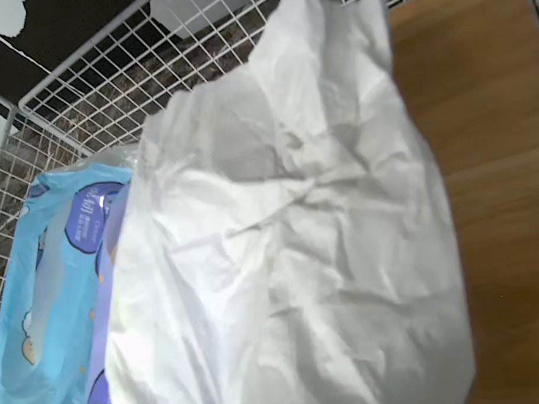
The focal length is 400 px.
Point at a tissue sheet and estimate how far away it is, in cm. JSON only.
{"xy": [290, 350], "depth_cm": 7.2}
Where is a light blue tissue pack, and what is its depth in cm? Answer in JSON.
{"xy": [45, 325], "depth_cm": 20.6}
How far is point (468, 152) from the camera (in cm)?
15.7
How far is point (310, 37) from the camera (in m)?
0.097
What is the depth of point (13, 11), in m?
0.380
